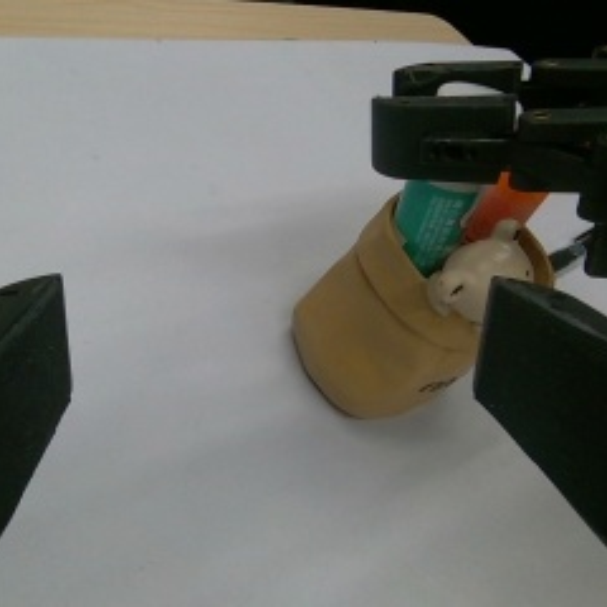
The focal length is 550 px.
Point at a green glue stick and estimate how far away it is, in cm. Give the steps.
Position in the image: (436, 203)
Endpoints: (398, 210), (461, 234)
Apparent size = sqrt((461 - 398)^2 + (234 - 210)^2) = 67 px
True size ≈ 2.3 cm
Distance from the camera = focal length * true size / apparent size = 550 * 2.3 / 67 = 18.9 cm
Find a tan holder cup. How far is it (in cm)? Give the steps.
Position in the image: (385, 350)
Endpoints: (336, 260), (426, 401)
Apparent size = sqrt((426 - 336)^2 + (401 - 260)^2) = 167 px
True size ≈ 6.9 cm
Distance from the camera = focal length * true size / apparent size = 550 * 6.9 / 167 = 22.7 cm
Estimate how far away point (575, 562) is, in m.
0.232
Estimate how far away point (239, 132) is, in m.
0.337
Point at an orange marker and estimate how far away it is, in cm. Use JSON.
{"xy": [504, 203], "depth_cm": 18.1}
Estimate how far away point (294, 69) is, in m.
0.403
